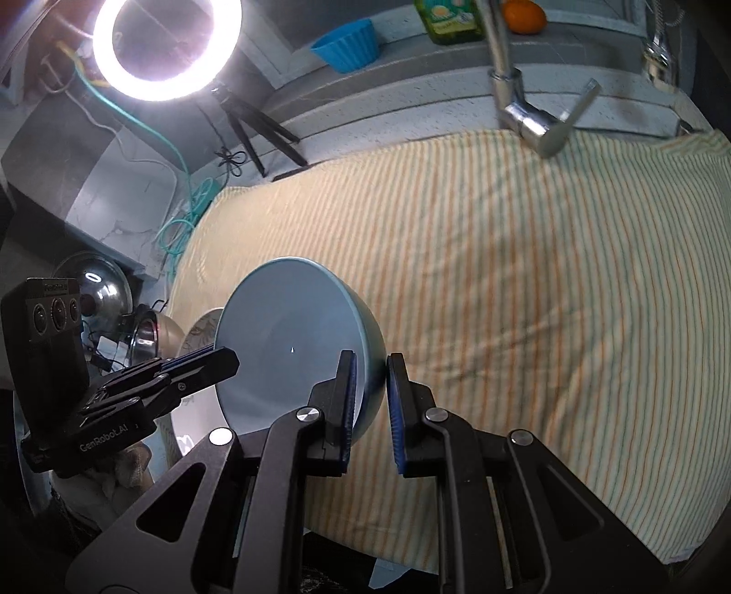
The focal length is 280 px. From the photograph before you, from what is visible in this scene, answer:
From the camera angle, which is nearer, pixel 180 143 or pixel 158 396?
pixel 158 396

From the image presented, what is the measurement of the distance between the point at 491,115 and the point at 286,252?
1.098 feet

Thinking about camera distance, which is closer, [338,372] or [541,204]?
[338,372]

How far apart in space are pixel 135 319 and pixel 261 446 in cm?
78.3

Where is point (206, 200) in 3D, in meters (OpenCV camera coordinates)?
(-0.376, -0.207, 0.556)

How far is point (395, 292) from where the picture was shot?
238mm

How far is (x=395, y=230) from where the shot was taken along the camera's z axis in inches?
10.33

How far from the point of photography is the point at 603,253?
0.17 metres

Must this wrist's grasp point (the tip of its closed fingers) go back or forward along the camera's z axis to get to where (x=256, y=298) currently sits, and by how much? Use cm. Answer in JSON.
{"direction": "forward", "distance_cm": 3.0}

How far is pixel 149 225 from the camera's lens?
56.3 centimetres

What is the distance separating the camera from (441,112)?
354 millimetres

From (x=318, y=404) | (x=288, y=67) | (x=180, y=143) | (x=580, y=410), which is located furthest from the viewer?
(x=180, y=143)

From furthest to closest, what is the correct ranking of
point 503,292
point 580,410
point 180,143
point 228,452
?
point 180,143 → point 503,292 → point 580,410 → point 228,452

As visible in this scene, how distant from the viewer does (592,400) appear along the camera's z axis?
0.14 meters

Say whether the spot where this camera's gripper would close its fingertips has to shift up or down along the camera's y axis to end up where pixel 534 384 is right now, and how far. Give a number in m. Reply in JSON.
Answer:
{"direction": "down", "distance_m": 0.031}

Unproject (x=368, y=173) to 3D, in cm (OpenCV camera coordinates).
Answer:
(0.0, -13.7, 31.3)

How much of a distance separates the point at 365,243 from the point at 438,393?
0.507 feet

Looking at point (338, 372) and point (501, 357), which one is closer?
point (338, 372)

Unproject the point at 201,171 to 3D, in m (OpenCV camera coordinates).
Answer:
(-0.454, -0.322, 0.623)

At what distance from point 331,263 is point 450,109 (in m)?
0.30

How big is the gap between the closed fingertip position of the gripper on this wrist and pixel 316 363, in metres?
0.04

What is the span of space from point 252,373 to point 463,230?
199mm

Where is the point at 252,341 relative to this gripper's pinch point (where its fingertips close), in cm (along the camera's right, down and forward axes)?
(-7.3, -0.4, 3.4)

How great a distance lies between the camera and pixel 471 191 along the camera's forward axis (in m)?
0.24

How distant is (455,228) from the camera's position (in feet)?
0.77

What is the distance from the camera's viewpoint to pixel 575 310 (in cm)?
16.7

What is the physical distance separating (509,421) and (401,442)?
138mm
